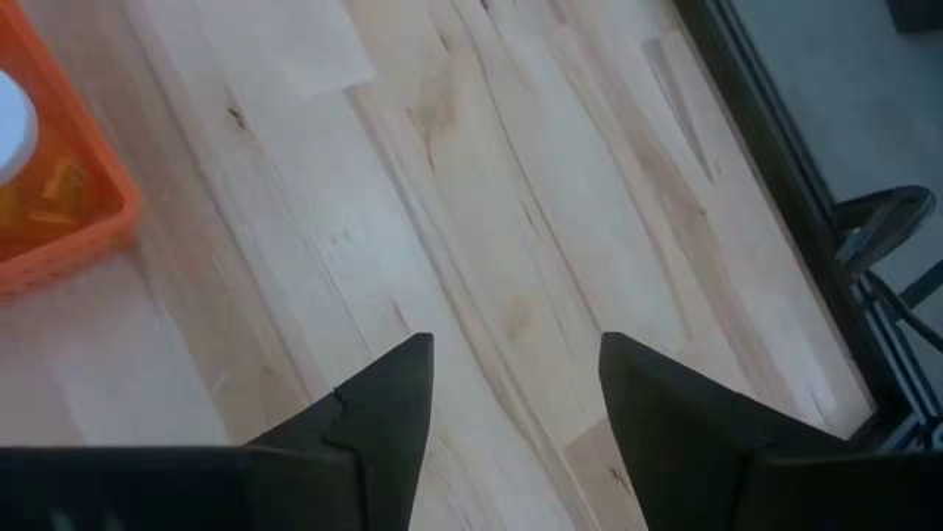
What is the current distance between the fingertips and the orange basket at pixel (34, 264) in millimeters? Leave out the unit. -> 146
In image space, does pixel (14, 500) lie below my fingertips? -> yes
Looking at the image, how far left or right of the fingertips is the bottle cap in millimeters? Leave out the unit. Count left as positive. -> 141
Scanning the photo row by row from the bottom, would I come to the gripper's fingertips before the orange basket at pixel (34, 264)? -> yes
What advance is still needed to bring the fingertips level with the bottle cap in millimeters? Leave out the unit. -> 46
